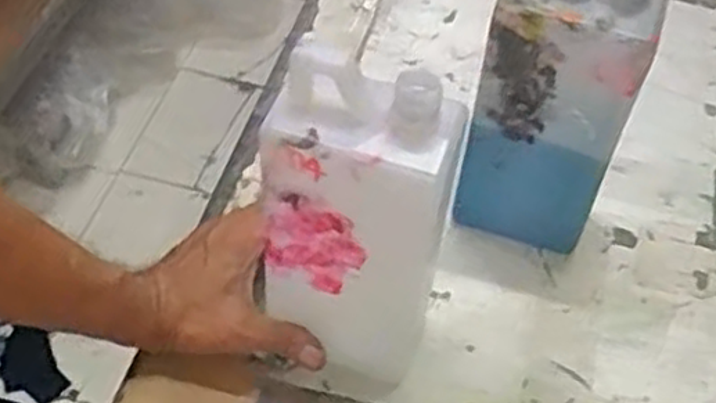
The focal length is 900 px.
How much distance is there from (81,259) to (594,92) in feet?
1.020

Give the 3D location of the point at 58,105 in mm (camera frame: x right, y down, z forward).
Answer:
(-515, -160, 1622)

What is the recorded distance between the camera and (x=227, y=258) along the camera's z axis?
0.566 m

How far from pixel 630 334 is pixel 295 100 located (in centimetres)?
30.1

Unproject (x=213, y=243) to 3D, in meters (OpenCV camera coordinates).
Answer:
(-0.090, 0.027, 0.573)

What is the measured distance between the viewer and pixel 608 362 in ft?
1.936

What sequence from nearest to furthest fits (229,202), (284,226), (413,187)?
(413,187) → (284,226) → (229,202)

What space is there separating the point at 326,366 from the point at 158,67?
1.365 m

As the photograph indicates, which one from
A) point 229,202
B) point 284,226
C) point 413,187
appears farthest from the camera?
point 229,202

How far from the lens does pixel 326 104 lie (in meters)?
0.453

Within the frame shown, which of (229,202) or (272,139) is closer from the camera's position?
(272,139)

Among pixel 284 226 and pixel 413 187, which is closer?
pixel 413 187

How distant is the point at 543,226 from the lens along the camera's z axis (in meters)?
0.622

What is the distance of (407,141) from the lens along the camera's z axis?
0.443 meters

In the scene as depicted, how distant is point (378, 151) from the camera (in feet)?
1.434

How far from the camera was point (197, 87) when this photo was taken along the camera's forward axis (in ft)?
5.997

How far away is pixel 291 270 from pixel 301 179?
7.1cm

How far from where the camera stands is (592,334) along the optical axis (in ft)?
1.970

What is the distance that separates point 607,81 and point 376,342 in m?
0.210

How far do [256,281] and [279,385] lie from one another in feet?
0.226

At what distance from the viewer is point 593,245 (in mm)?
658

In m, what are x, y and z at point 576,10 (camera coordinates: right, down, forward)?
(0.123, -0.106, 0.511)
